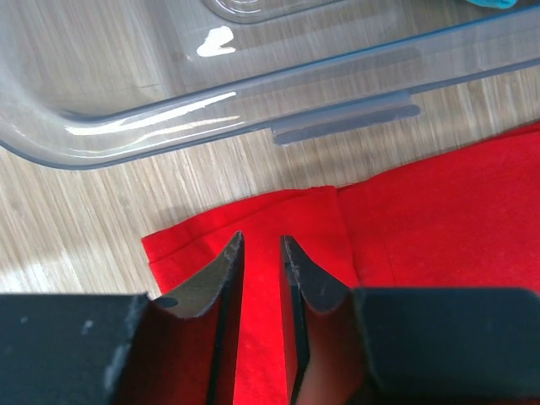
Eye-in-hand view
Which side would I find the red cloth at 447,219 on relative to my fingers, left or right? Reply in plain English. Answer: From what I can see, right.
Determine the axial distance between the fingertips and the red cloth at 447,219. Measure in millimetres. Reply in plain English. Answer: 21mm from the fingertips.
